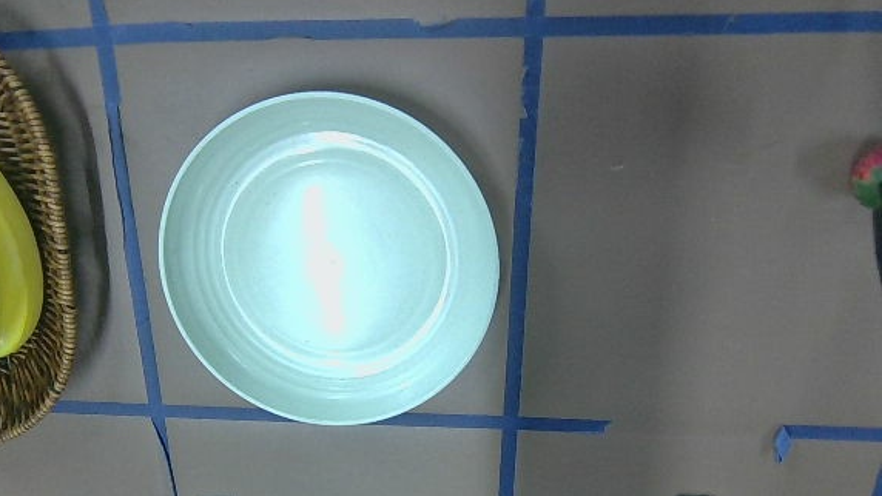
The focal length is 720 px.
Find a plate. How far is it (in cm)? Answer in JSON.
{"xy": [329, 248], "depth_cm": 42.6}
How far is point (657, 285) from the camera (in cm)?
42.4
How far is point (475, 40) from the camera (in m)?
0.384
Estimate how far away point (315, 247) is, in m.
0.426
